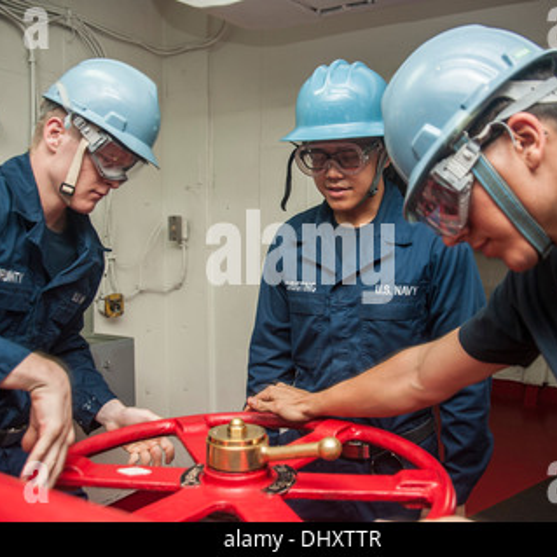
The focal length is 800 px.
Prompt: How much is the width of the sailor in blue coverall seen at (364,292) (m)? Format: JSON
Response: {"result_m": 0.45}

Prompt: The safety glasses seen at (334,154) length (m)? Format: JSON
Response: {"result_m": 0.18}

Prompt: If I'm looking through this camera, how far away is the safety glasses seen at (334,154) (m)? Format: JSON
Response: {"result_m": 1.65}

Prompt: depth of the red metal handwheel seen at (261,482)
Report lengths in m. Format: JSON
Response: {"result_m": 1.15}

